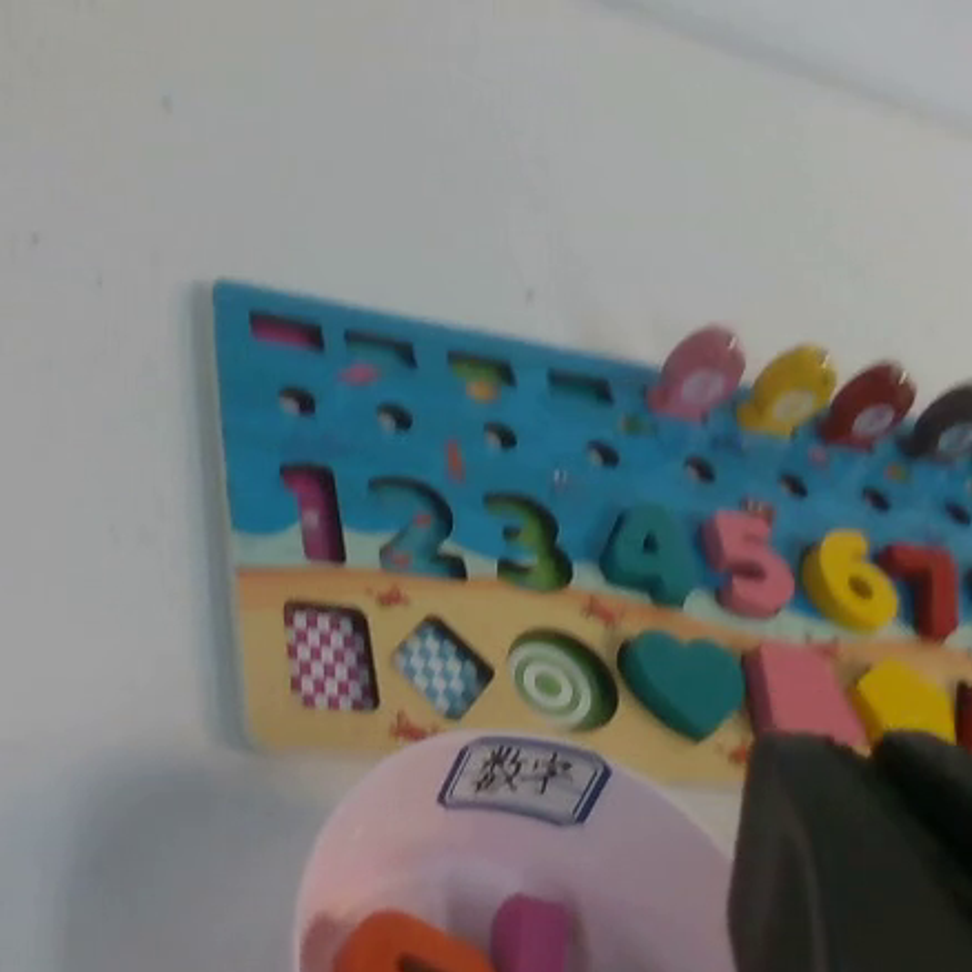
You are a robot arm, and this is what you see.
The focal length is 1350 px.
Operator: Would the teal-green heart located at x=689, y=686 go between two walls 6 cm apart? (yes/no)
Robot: Yes.
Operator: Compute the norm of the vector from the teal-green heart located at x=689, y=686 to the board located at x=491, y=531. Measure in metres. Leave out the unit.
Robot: 0.076
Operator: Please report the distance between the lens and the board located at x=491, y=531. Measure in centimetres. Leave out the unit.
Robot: 41.9
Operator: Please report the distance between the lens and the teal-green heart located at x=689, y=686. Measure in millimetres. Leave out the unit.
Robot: 393
